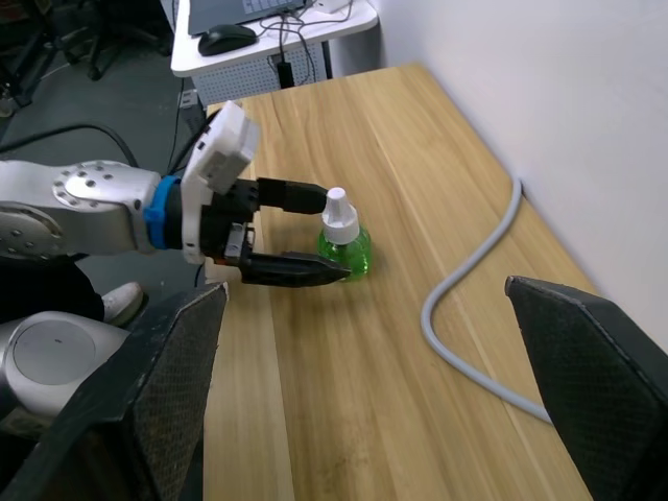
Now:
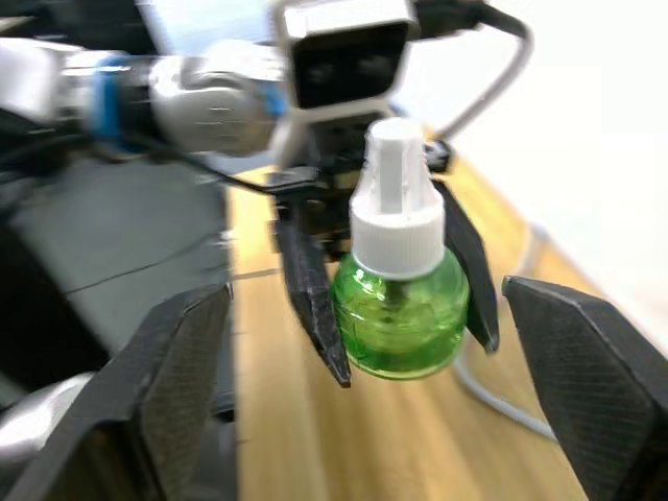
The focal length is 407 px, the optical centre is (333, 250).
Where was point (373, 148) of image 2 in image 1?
moved
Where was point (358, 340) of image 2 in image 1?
moved
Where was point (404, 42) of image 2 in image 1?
moved
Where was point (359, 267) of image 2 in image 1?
moved
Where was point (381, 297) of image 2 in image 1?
moved
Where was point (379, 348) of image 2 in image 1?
moved
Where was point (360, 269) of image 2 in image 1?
moved
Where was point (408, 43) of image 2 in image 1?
moved
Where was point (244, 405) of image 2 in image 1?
hidden
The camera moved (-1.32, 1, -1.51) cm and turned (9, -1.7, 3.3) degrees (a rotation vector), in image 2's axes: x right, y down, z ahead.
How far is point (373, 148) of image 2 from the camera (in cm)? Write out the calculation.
In image 1: it moved, so can't triangulate
Depth ≈ 10.1 cm
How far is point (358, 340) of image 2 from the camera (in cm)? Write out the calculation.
In image 1: it moved, so can't triangulate
Depth ≈ 11.8 cm
